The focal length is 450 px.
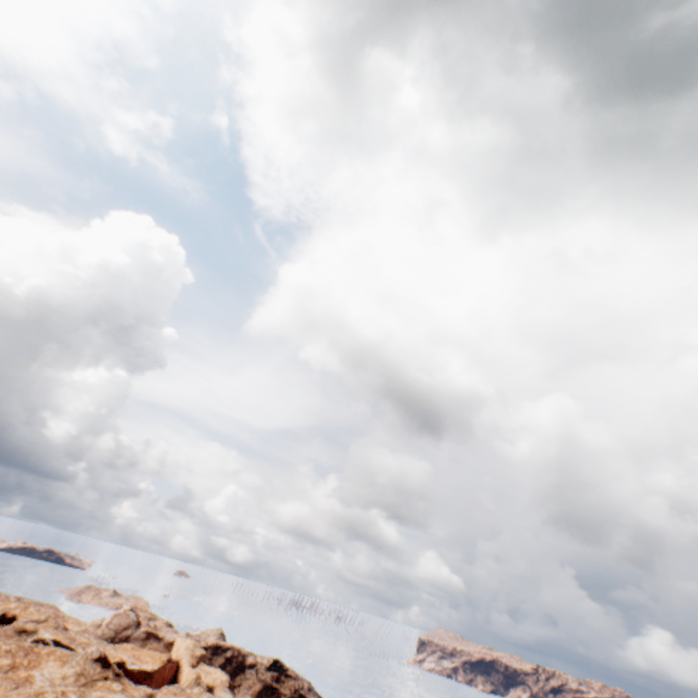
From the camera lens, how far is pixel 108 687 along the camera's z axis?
5340cm

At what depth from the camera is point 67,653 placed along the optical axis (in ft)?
190

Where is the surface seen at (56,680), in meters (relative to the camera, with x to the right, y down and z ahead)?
(-31.76, 35.39, 51.25)

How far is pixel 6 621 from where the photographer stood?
68053 mm

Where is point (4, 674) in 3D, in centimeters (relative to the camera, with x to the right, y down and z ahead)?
(-3531, 3292, 4846)

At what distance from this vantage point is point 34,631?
6142 centimetres

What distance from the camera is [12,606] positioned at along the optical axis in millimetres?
71858

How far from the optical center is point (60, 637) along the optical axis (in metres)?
62.5

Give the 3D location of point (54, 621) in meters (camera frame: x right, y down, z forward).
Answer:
(-45.18, 41.18, 72.02)

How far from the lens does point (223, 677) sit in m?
80.3

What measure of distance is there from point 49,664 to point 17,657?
3462 millimetres

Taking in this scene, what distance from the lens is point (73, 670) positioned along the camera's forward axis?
53733 millimetres

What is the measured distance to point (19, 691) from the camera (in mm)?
45672
